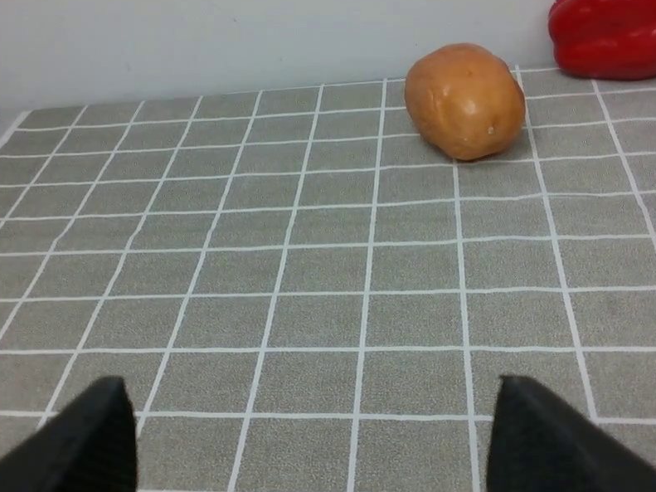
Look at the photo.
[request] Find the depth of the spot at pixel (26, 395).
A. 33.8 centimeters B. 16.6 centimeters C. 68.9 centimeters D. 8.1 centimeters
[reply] A
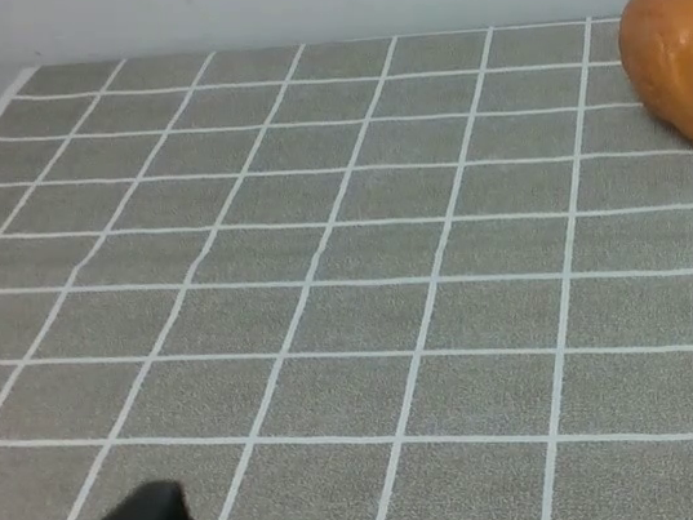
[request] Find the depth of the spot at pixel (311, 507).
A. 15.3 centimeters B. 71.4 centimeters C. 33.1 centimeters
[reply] C
